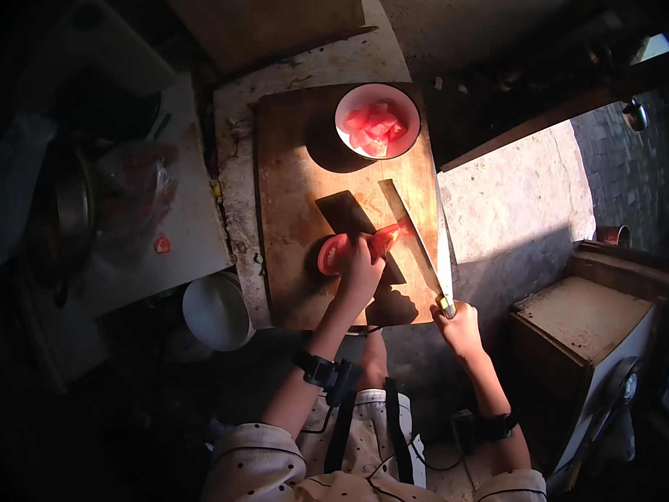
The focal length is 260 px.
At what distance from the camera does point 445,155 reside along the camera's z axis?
128.3 centimetres

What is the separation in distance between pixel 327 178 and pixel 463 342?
14.13 inches

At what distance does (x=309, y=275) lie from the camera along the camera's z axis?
19.07 inches

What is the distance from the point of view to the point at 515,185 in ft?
3.849

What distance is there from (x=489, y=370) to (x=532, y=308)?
1205 mm

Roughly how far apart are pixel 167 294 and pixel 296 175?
1459 mm

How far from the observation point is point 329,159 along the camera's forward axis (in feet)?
1.486

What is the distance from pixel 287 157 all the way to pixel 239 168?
112mm

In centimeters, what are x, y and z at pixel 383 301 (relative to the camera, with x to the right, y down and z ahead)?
(9.6, 9.8, 48.7)

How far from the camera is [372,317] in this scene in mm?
492

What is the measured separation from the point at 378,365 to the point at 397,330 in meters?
0.682

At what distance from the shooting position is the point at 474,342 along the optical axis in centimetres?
32.3

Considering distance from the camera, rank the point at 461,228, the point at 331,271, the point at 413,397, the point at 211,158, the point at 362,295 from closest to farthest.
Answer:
the point at 362,295, the point at 331,271, the point at 211,158, the point at 461,228, the point at 413,397

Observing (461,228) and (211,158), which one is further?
(461,228)

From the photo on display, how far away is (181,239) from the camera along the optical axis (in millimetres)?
469

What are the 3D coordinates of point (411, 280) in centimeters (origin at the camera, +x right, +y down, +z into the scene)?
(15.0, 5.8, 48.3)

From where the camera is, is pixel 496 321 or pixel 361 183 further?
pixel 496 321

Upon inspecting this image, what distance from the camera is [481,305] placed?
4.270ft

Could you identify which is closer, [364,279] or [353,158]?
[364,279]

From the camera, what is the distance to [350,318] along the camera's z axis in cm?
34.8

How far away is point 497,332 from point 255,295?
1450 millimetres

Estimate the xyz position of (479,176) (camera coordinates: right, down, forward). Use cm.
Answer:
(77.8, -40.8, 118.6)

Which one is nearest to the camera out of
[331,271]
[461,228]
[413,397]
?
[331,271]
